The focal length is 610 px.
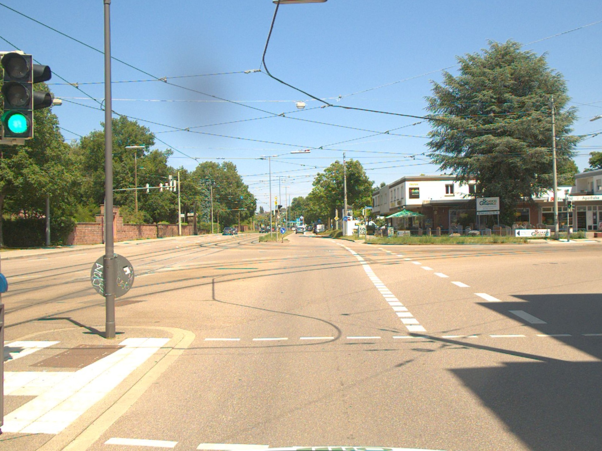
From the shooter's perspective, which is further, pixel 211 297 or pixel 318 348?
pixel 211 297

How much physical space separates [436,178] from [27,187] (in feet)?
150

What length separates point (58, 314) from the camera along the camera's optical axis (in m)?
11.1

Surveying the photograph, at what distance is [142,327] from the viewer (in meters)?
9.37

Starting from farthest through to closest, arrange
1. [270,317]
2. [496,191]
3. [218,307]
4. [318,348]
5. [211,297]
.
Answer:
[496,191] → [211,297] → [218,307] → [270,317] → [318,348]

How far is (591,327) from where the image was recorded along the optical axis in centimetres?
881

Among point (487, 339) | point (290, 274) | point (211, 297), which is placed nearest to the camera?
point (487, 339)

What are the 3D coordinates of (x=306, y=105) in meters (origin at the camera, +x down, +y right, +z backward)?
(-6.46, 0.32, -34.26)

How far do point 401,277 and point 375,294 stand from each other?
461cm

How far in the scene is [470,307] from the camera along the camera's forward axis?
11106 millimetres

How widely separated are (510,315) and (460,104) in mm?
53093

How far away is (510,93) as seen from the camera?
2203 inches

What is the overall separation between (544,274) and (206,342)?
12315 mm

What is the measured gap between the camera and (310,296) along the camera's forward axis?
522 inches

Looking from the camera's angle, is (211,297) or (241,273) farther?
(241,273)

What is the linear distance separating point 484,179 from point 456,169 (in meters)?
3.20

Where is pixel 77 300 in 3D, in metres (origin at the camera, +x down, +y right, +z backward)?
(1.55, -4.86, -13.31)

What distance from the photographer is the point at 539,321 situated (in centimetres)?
951

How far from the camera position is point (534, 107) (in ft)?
189

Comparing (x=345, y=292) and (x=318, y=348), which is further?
(x=345, y=292)

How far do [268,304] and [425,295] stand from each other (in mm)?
3560

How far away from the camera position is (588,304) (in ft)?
37.2

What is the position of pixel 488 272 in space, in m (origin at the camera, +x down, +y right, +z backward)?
(1.40, 5.82, -18.70)
